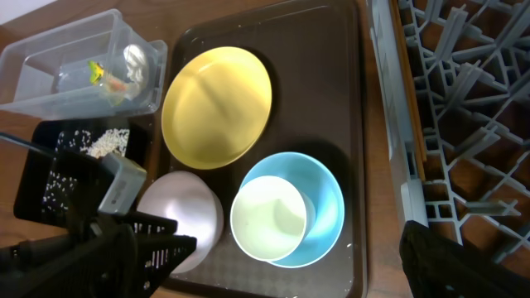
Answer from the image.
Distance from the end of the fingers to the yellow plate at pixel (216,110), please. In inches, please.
The gap is 12.9 in.

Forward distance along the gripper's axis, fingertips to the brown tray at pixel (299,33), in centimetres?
Approx. 33.7 cm.

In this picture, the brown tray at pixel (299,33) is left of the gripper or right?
Right, I think.

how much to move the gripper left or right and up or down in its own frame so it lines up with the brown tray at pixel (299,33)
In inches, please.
The alignment correction needed for the brown tray at pixel (299,33) in the gripper frame is 1.9 in to the right and 2.4 in up.

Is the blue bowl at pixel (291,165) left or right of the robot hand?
Should be right.

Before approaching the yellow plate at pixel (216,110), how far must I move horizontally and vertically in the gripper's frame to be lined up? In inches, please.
Go 2.8 in to the left and 1.8 in down.

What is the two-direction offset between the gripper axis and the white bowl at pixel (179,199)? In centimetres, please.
In the gripper's frame, pointing the fingers straight at the white bowl at pixel (179,199) calls for a shift of 11.5 cm to the left and 14.5 cm down.

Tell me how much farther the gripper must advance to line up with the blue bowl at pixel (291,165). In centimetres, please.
Around 20.5 cm forward.

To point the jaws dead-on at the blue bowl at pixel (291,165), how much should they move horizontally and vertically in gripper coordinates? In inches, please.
The sideways and vertical offset from the gripper's axis to the blue bowl at pixel (291,165) is 1.3 in to the right and 3.1 in down.

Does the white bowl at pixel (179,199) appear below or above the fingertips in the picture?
In the picture, the white bowl at pixel (179,199) is above the fingertips.

